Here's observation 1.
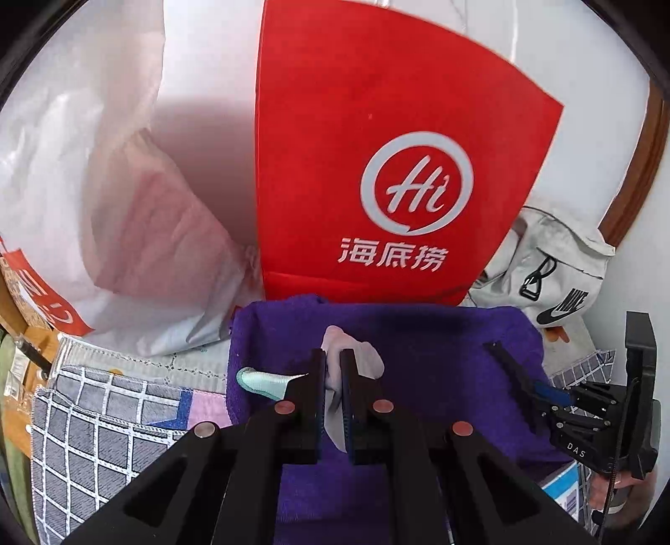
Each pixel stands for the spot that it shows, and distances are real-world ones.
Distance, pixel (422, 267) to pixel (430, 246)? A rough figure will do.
1 inch or so.
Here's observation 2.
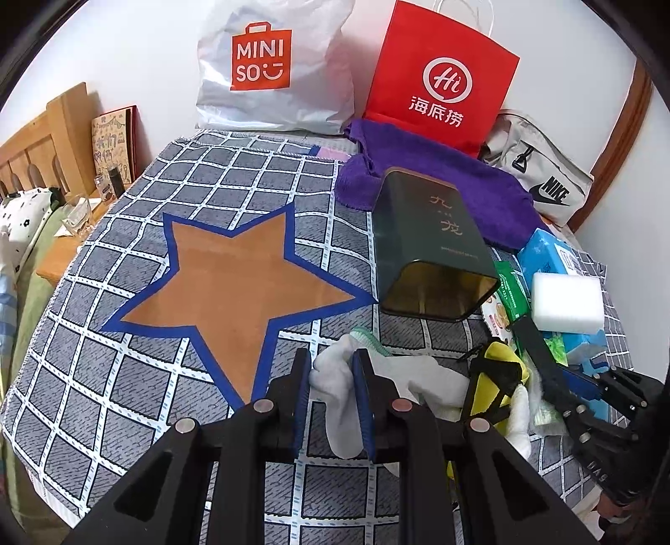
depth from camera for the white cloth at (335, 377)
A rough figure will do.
Roughly 4 inches from the viewpoint.
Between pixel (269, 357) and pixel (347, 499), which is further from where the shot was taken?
It's pixel (269, 357).
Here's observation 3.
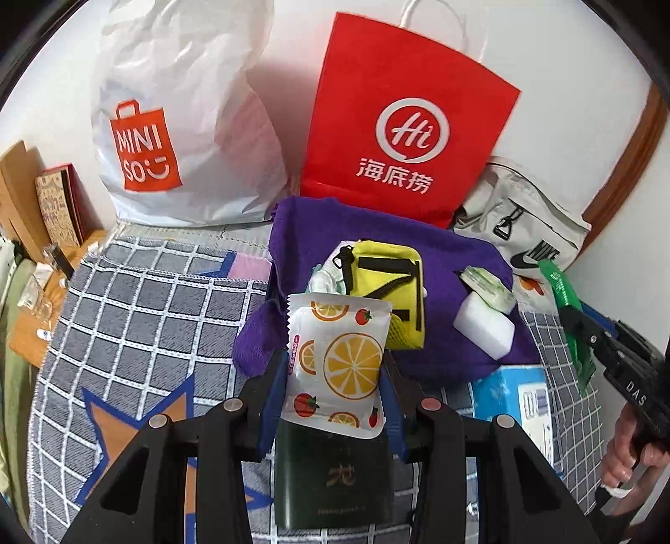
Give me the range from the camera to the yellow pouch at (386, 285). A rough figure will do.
Estimated at 9 inches.
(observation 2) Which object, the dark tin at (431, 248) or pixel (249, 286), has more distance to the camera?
Pixel (249, 286) lies farther out.
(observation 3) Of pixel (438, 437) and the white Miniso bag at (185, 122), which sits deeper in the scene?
The white Miniso bag at (185, 122), by depth.
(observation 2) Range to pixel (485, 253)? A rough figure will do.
Approximately 6 inches.
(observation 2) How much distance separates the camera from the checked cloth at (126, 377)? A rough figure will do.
The camera is 5 inches from the checked cloth at (126, 377).
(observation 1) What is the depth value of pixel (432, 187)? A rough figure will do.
Roughly 6 inches.
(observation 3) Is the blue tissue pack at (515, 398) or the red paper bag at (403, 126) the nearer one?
The blue tissue pack, I think.
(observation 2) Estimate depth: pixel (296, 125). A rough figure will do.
13 inches.
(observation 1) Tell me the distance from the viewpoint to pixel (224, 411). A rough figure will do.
I'd estimate 8 inches.
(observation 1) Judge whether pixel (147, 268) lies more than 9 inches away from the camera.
No.
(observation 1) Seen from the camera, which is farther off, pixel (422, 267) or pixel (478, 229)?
Pixel (422, 267) is further.
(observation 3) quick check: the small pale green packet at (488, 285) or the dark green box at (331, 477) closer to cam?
The dark green box is closer to the camera.
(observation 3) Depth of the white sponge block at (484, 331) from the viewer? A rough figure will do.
It's roughly 11 inches from the lens.
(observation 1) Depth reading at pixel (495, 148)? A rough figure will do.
Pixel (495, 148) sits about 5 inches away.
